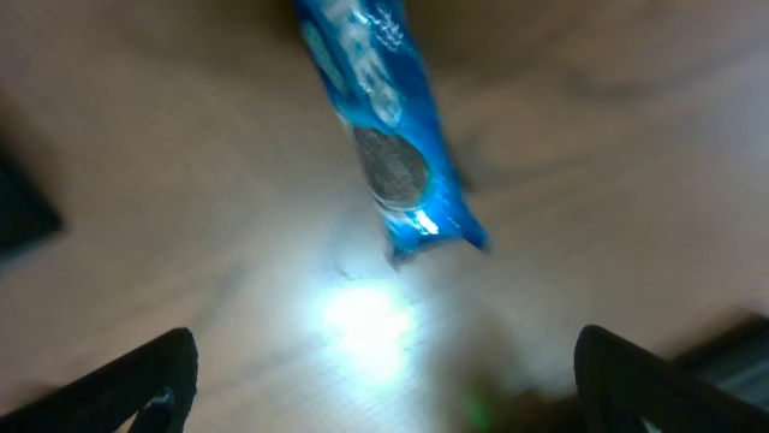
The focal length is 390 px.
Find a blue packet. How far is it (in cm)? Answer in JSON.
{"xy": [364, 53], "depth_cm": 16.4}
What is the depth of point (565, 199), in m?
0.228
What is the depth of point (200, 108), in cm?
20.3
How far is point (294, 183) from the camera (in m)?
0.216
